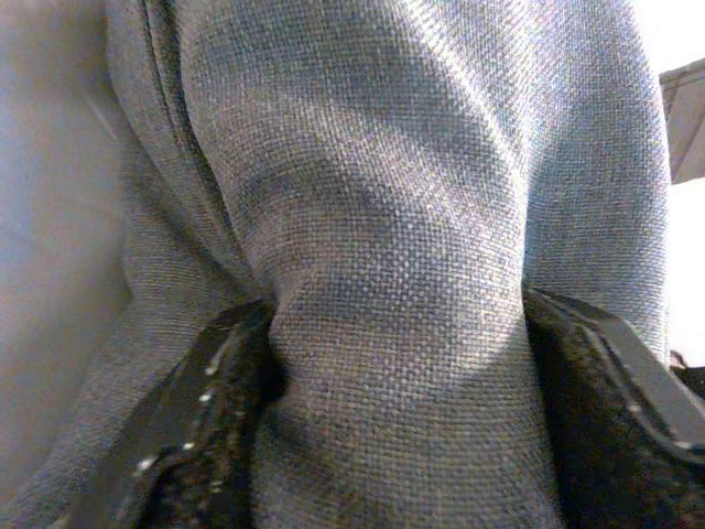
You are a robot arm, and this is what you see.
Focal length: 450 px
[request] Compared with the point at (x=490, y=291), is the point at (x=550, y=245) farther from the camera?
[reply] yes
[request] Compared with the point at (x=359, y=234), is the point at (x=188, y=197) farther from the camera?
[reply] yes
[request] Camera-to-point at (x=627, y=481) range? Reply in plain English.
[reply] About 60mm.
[request] How far back from the lens is the point at (x=495, y=180)? Reply in plain English.
[reply] The point at (x=495, y=180) sits about 78mm away.
[request] Estimate how far from the lens the point at (x=289, y=122) is. Reply in plain English.
[reply] Looks like 76mm.
